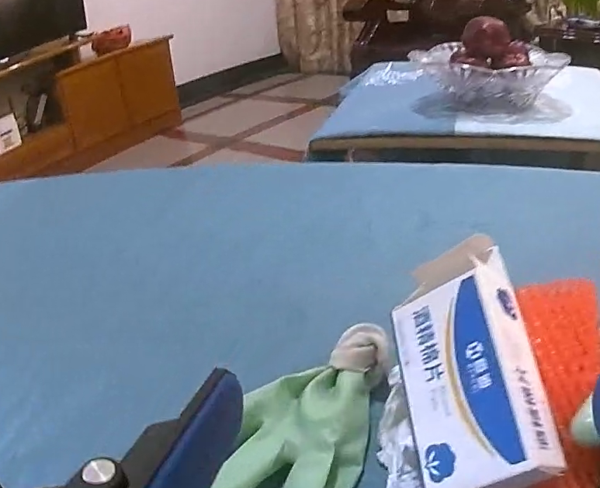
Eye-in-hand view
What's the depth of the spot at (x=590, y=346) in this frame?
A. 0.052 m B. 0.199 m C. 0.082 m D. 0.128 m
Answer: B
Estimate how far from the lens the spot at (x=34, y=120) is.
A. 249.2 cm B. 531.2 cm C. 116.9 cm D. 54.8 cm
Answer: A
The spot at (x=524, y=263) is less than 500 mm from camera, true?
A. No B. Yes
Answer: B
